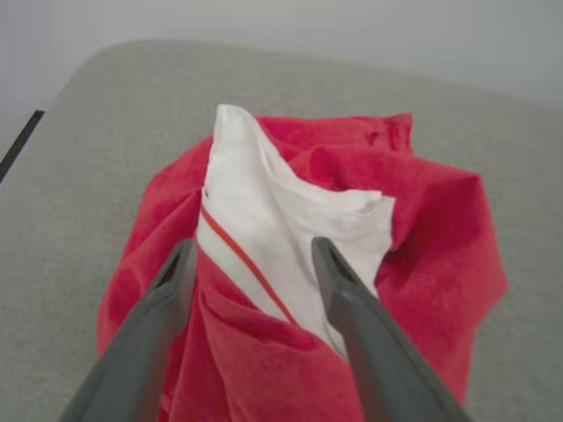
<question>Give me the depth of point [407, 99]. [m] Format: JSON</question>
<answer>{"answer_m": 0.329}</answer>
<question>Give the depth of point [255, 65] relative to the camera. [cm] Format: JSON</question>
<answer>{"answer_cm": 33.0}</answer>
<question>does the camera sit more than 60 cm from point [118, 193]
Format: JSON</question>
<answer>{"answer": false}</answer>
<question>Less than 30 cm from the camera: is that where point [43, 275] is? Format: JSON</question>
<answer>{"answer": true}</answer>
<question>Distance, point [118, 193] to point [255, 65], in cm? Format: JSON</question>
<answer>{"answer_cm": 21.1}</answer>
